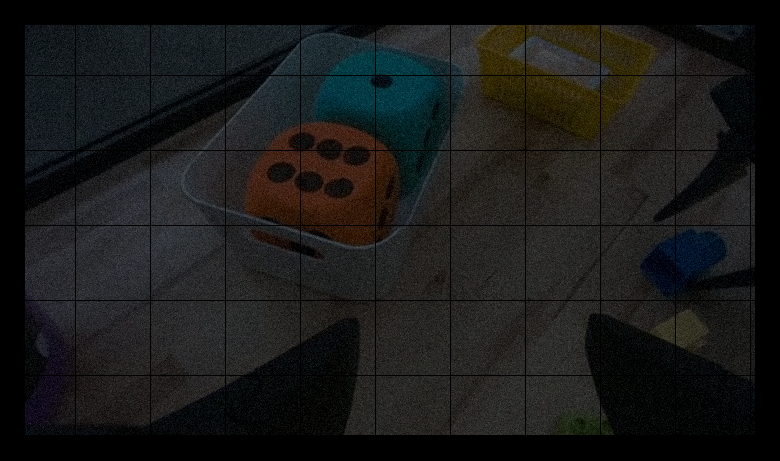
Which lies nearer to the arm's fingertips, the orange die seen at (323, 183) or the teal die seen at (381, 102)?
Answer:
orange die
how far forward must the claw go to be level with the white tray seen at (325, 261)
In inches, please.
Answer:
6.0
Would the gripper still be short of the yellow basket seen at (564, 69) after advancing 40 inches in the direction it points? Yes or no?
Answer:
no
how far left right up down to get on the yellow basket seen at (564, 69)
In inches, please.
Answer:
right: 4.5 and up: 3.4
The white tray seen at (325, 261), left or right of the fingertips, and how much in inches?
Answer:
left: 3.1
